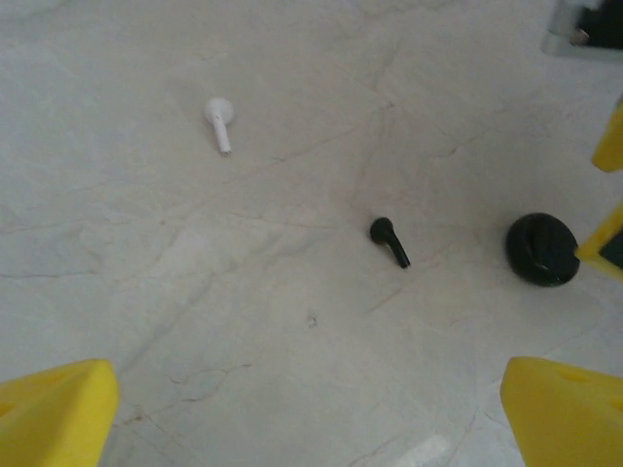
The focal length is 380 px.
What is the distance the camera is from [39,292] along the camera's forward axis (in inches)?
6.49

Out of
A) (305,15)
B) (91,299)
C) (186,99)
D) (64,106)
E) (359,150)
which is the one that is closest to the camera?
(91,299)

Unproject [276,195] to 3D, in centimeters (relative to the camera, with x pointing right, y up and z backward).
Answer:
(-1.6, 2.2, -21.5)

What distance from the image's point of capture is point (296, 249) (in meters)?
0.208

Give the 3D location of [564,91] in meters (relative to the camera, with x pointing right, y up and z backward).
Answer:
(0.229, 0.127, -0.335)

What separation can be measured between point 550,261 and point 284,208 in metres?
0.168

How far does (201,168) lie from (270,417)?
0.429 feet

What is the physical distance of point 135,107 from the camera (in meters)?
0.208

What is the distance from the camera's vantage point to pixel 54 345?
160 mm

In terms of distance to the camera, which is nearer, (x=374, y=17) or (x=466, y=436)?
(x=466, y=436)

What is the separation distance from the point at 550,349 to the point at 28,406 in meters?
0.265

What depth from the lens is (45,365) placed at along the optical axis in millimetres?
157

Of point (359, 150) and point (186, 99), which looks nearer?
point (186, 99)

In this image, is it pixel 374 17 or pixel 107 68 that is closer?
pixel 107 68

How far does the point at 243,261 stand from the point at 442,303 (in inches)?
4.65

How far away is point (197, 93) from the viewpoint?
22.2 centimetres

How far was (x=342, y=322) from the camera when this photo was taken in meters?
0.201

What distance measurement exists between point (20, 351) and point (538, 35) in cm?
45.4

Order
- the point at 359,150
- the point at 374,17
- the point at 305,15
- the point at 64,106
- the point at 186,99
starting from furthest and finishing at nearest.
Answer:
the point at 374,17
the point at 305,15
the point at 359,150
the point at 186,99
the point at 64,106

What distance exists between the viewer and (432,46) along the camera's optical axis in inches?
11.87

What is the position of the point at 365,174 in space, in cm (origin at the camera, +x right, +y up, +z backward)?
(3.7, 3.8, -23.8)

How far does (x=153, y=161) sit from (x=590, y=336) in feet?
0.957

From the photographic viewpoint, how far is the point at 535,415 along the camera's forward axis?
0.262 ft
